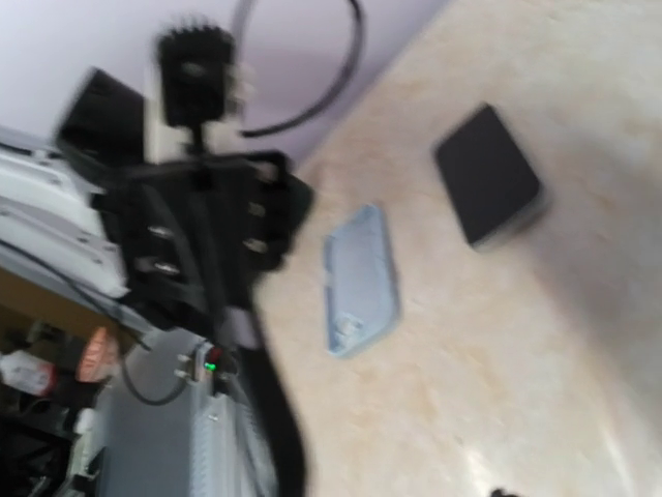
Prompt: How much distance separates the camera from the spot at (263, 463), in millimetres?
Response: That's 120 mm.

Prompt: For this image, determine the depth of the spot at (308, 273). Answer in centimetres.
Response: About 57.0 cm.

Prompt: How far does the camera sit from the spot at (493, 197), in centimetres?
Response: Its depth is about 38.2 cm.

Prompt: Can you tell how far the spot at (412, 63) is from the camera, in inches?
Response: The spot at (412, 63) sits about 24.1 in away.

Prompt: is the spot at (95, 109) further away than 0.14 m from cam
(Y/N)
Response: Y.

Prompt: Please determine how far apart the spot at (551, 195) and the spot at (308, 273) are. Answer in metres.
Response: Close to 0.288 m.

